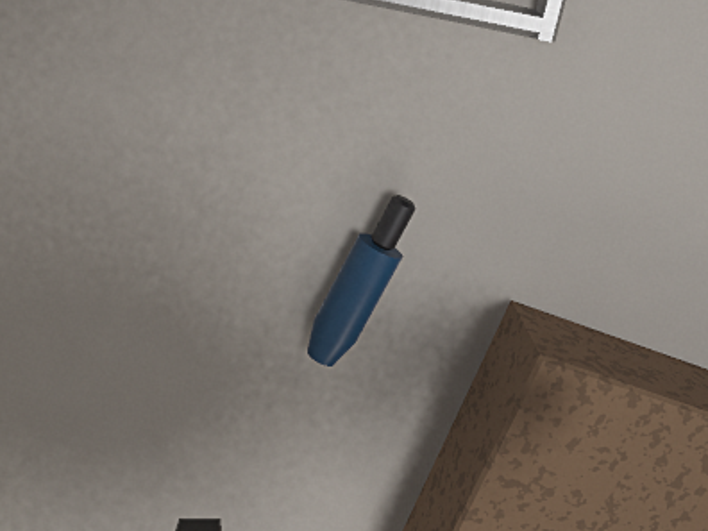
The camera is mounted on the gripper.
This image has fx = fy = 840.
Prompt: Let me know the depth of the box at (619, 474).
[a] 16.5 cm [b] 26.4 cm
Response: [a] 16.5 cm

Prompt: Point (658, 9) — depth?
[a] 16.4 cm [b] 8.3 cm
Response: [a] 16.4 cm

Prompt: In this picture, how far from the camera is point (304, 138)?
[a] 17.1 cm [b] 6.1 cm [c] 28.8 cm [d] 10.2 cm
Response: [a] 17.1 cm

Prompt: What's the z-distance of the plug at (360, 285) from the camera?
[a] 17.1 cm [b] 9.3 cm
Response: [a] 17.1 cm

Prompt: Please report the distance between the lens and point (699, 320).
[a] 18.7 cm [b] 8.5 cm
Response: [a] 18.7 cm

